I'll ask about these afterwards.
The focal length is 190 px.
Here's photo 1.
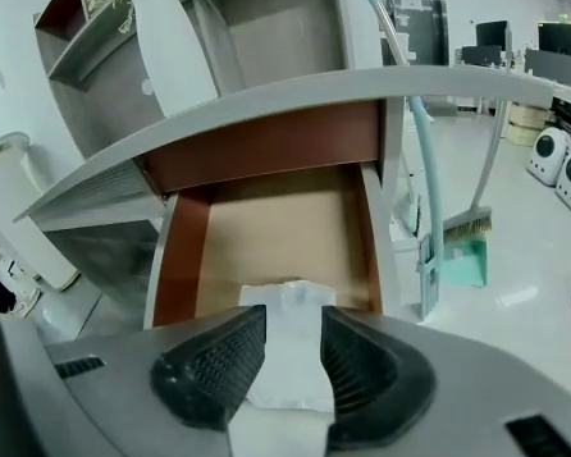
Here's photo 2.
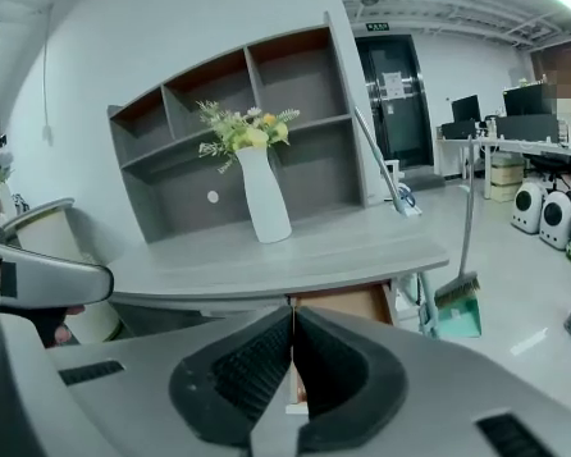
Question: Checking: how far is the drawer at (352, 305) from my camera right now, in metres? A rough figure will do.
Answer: 0.39 m

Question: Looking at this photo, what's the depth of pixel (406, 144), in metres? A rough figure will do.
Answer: 2.91 m

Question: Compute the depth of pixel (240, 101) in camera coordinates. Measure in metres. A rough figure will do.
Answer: 0.59 m

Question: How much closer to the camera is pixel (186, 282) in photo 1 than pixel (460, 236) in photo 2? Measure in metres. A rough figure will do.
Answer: 1.21 m

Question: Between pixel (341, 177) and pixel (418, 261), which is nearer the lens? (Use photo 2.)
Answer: pixel (418, 261)

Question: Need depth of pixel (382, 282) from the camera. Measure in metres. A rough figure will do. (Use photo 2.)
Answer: 0.35 m

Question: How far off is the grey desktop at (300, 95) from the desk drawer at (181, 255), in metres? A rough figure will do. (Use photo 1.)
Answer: 0.18 m

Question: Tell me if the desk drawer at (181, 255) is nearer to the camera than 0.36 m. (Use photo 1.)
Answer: yep

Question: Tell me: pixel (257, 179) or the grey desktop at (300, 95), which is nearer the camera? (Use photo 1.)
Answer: the grey desktop at (300, 95)

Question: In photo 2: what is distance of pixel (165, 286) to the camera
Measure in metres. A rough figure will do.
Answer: 0.40 m

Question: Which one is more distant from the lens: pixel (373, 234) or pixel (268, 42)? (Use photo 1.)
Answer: pixel (268, 42)

